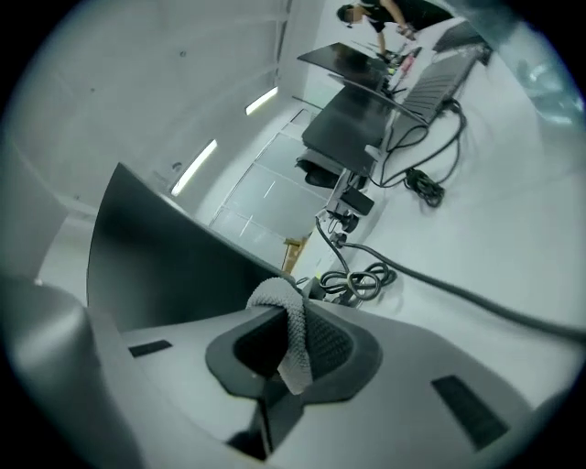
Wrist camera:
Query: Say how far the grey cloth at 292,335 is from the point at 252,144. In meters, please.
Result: 3.8
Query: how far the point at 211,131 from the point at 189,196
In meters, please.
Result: 1.6
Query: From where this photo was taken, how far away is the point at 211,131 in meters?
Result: 2.5
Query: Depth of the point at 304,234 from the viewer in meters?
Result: 2.8
